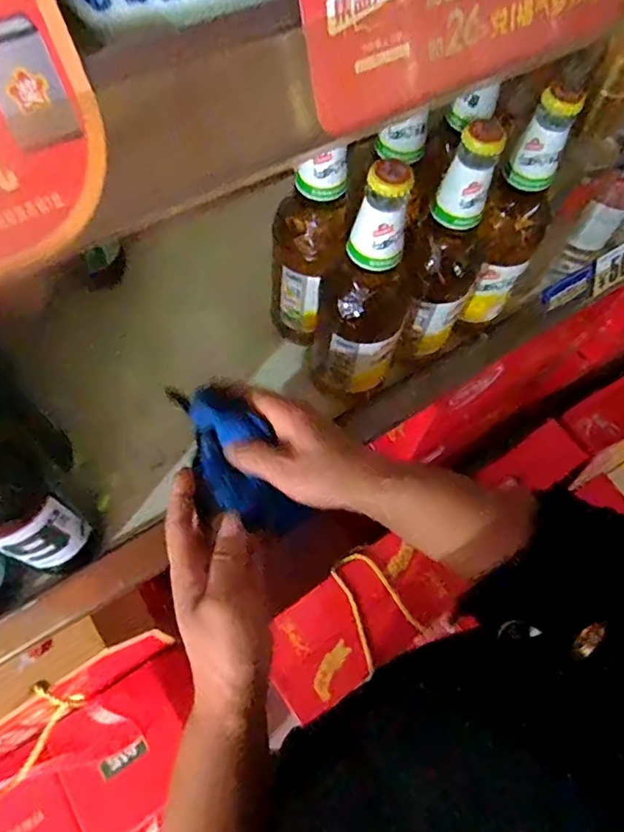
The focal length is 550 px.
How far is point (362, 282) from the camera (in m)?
0.399
